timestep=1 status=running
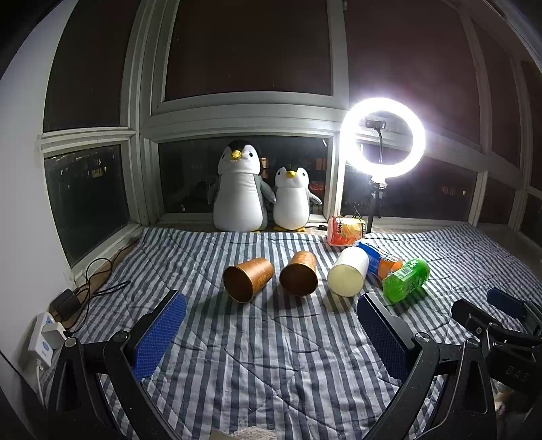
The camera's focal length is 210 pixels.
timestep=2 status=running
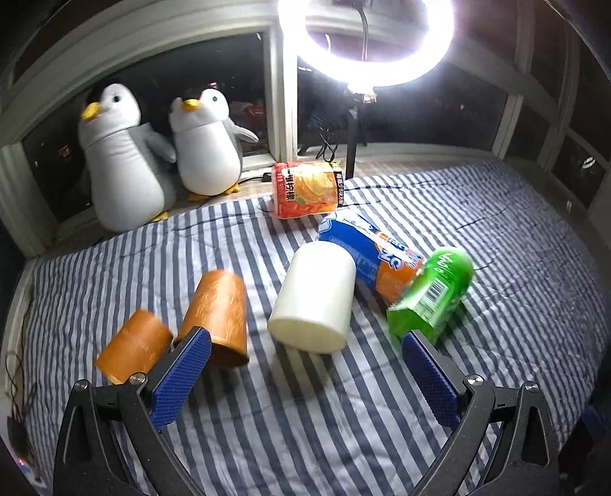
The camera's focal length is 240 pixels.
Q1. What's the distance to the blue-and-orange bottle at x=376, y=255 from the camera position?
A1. 24.0 cm

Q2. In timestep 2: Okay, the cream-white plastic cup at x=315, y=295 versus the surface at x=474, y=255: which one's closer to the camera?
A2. the cream-white plastic cup at x=315, y=295

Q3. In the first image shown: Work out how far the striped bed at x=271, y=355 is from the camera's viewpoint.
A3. 26.3 cm

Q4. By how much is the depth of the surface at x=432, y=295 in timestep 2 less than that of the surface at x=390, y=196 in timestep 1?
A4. 53.6 cm

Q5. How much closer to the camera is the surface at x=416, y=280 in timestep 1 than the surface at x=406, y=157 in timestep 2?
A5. 19.1 cm

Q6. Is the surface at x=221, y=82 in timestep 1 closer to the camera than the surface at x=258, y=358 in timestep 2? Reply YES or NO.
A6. NO

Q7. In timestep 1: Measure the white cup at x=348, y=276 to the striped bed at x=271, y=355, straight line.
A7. 20.1 cm

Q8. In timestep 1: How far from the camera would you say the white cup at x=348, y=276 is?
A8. 36.6 cm

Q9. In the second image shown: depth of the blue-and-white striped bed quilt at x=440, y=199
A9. 41.0 cm

